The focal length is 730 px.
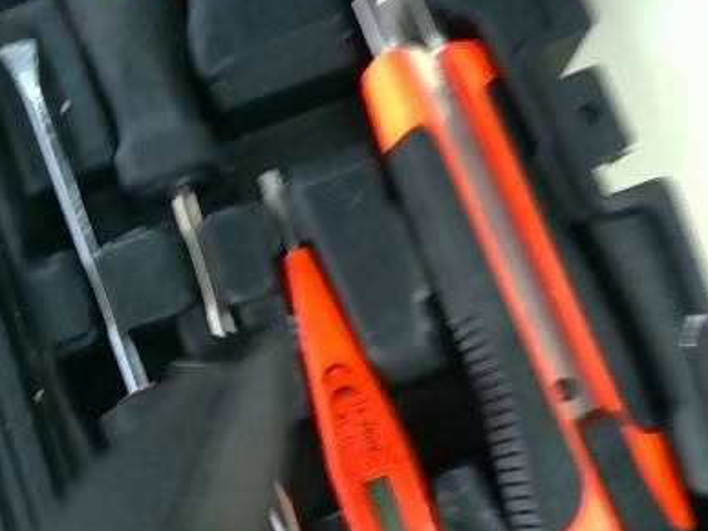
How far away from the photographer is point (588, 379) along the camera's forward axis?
14.5 cm

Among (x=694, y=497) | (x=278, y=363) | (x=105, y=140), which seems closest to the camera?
(x=278, y=363)

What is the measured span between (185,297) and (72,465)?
41 millimetres

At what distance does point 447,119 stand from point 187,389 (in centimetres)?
9.5

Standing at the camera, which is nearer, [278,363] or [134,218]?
[278,363]

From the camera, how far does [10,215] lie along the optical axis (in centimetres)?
16.6

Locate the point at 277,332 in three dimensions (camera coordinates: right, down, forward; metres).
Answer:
(-0.010, 0.009, 0.100)

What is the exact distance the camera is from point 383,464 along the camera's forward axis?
0.15 m

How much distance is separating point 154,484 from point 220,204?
0.341 ft

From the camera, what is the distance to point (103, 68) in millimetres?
170

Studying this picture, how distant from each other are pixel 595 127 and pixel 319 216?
0.200 ft

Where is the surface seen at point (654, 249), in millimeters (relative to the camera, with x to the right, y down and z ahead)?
(62, -3, 145)

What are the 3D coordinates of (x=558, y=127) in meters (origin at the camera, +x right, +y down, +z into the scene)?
(0.042, -0.029, 0.149)

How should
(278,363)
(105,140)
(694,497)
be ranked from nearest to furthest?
(278,363) → (694,497) → (105,140)

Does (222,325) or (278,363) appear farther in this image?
(222,325)

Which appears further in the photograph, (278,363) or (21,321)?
(21,321)

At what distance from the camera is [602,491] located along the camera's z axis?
14.0cm

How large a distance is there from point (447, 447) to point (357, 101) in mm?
83

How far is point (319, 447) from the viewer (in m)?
0.16

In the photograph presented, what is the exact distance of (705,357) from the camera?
0.306 ft

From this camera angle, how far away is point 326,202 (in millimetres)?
158

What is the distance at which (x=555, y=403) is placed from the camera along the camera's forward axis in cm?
14.4

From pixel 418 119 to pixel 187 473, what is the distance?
0.10 meters
